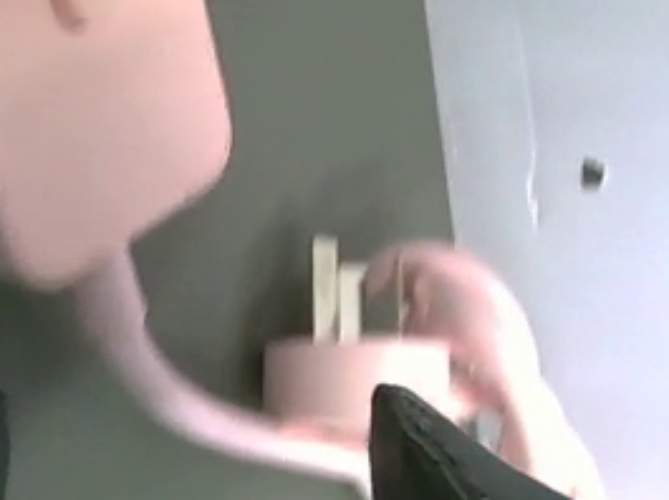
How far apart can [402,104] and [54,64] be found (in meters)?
0.130

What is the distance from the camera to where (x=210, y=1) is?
176mm

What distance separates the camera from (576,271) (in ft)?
0.824

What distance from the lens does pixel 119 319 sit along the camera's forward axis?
0.159 meters

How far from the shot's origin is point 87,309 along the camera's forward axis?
6.17 inches

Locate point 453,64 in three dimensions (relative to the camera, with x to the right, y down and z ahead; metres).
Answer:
(0.027, -0.044, 0.242)

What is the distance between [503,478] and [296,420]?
0.084m

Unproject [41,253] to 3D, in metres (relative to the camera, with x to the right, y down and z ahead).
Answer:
(-0.036, 0.000, 0.118)

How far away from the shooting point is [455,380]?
0.207m

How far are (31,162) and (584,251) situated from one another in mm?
164

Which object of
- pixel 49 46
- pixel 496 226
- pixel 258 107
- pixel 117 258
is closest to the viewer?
pixel 49 46

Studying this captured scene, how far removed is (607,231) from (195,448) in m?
0.113

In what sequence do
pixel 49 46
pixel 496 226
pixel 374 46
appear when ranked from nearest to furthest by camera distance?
pixel 49 46
pixel 374 46
pixel 496 226

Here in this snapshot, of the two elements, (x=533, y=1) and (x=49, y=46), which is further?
(x=533, y=1)

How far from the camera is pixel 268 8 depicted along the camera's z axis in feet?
0.623

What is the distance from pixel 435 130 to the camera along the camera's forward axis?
25.0 centimetres

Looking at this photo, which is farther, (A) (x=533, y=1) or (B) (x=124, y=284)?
(A) (x=533, y=1)

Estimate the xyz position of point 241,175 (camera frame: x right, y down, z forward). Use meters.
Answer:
(-0.018, -0.014, 0.189)

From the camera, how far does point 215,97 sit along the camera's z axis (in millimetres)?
141

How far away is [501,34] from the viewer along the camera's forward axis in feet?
0.766

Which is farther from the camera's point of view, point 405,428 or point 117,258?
point 117,258

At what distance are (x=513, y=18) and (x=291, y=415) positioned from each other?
4.10 inches
